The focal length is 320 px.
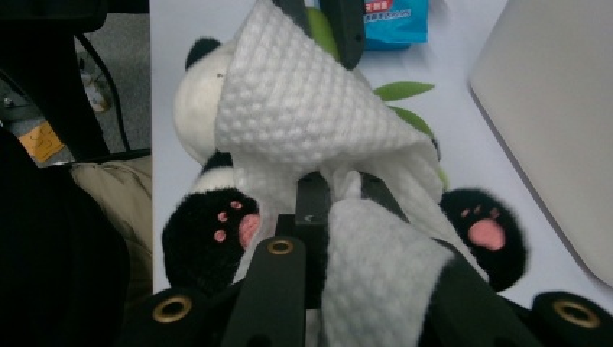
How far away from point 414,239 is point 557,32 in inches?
9.53

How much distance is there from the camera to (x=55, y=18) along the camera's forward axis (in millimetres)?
335

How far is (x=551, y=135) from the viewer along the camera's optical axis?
241 mm

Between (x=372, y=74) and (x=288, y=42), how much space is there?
0.896 feet

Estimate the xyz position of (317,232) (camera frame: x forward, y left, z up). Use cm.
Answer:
(7.9, -0.3, -1.5)

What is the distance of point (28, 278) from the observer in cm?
25.8

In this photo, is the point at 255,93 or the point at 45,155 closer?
the point at 255,93

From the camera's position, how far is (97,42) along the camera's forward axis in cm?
139.9

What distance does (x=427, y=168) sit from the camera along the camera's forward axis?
0.130 metres

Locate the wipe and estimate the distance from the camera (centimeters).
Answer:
(304, 109), 9.4 centimeters

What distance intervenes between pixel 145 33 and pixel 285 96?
163.5cm

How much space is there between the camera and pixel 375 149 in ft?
0.340

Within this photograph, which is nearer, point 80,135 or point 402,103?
point 402,103

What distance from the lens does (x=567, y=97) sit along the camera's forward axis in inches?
8.72

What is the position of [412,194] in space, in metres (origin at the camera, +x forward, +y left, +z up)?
(0.121, -0.041, -0.008)

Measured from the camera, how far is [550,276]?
0.781 ft

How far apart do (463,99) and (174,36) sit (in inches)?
13.30

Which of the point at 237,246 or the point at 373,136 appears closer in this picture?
the point at 373,136
